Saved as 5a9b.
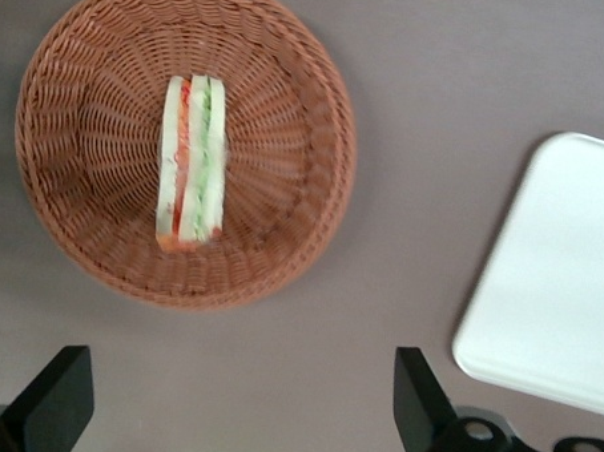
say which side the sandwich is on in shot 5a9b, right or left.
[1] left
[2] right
1
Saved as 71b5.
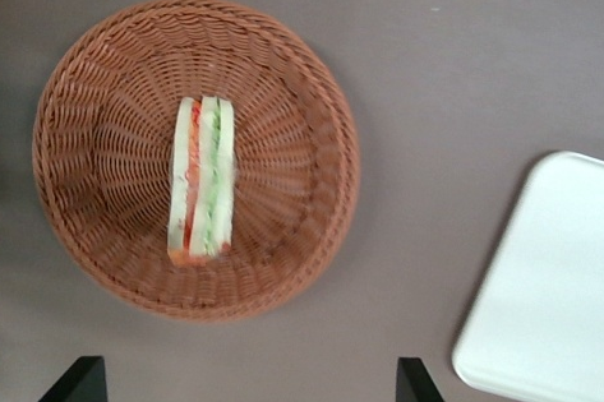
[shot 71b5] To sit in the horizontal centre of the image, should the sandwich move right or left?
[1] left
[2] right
2
